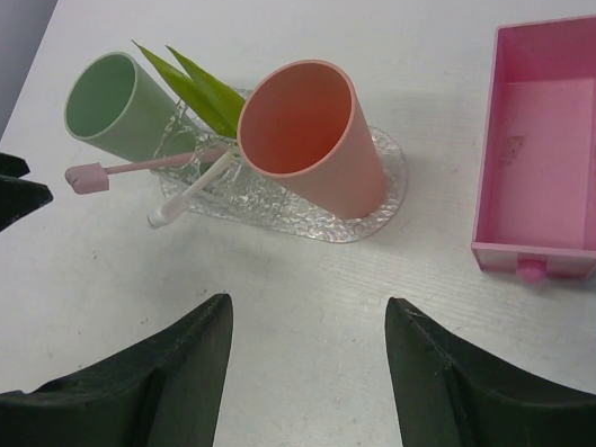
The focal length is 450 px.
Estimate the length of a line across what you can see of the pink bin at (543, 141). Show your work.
Actual size ≈ 18.0 cm
Opposite edges: (536, 281), (549, 20)
Size in pixels = √((549 − 536)² + (281 − 20)²) = 261 px
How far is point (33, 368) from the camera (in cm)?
52.7
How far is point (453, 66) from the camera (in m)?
0.401
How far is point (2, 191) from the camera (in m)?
0.282
